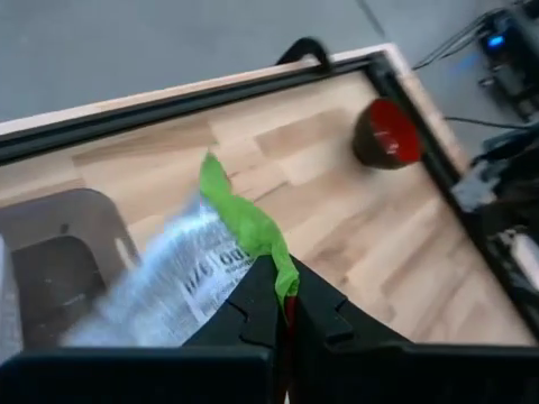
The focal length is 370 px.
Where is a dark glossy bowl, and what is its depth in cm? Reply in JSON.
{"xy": [378, 144], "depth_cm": 51.8}
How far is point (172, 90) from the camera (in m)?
0.43
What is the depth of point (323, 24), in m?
2.40
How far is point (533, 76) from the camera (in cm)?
90.2
